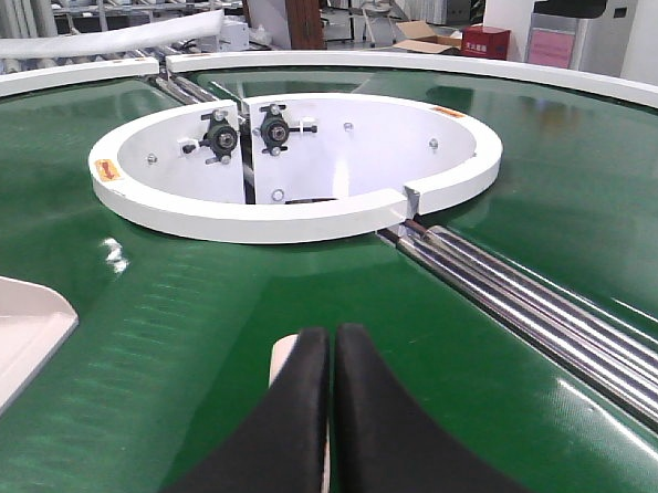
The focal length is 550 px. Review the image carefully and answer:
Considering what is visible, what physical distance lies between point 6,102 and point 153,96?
0.31 meters

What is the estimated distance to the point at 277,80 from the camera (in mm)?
1452

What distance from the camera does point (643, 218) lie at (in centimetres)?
71.3

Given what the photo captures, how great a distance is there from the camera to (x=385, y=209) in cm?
65.7

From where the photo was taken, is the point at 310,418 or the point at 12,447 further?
the point at 12,447

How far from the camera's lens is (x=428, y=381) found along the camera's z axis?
17.55 inches

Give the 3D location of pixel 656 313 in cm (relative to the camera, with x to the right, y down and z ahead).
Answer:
(31.3, 6.4, 53.1)

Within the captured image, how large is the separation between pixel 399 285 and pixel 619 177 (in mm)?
477

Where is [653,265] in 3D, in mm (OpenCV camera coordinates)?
(356, 21, 608)

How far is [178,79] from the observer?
142.6 centimetres

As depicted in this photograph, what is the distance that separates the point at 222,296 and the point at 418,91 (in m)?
0.97

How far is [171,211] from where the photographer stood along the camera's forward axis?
63.8 centimetres

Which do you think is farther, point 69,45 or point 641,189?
point 69,45

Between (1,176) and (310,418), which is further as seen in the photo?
(1,176)

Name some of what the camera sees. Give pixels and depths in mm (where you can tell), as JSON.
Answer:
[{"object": "dustpan", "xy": [7, 325], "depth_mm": 502}, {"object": "broom", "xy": [285, 353]}]

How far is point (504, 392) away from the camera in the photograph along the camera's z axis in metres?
0.43

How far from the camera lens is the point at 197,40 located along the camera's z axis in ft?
6.24

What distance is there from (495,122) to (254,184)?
51.3cm
